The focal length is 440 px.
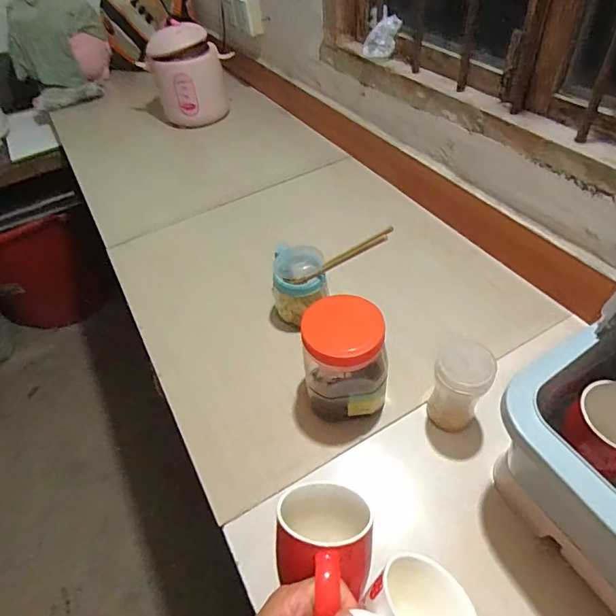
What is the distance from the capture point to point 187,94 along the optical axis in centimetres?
116.0

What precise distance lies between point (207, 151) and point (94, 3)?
0.74 meters

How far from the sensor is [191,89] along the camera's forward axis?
1158 millimetres

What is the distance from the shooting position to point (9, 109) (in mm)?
1601

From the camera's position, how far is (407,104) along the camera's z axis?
830mm

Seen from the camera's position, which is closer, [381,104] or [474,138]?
[474,138]

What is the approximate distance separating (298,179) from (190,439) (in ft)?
2.03

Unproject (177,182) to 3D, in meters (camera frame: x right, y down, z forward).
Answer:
(-0.357, -0.344, 1.207)

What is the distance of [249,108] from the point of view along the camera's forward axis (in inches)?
54.53

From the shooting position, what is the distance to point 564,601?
438 mm

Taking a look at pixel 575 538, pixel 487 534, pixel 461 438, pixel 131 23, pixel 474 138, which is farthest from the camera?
pixel 131 23

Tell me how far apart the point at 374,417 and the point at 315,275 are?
0.21 m

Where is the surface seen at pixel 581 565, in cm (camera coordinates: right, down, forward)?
(26.9, 25.3, 43.3)

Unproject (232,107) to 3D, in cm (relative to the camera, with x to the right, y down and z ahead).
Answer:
(-22.8, -61.0, 133.7)

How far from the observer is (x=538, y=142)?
0.61m

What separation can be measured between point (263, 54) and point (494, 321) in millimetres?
1020

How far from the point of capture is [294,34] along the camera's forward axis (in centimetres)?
109.1

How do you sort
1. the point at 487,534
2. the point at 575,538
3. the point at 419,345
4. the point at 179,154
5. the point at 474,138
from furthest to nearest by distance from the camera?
the point at 179,154, the point at 474,138, the point at 419,345, the point at 487,534, the point at 575,538

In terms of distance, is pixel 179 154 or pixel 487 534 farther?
pixel 179 154

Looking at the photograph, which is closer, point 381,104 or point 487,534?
point 487,534

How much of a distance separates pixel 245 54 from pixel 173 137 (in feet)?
1.11

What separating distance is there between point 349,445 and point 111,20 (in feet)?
5.47

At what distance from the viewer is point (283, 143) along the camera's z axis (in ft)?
4.92
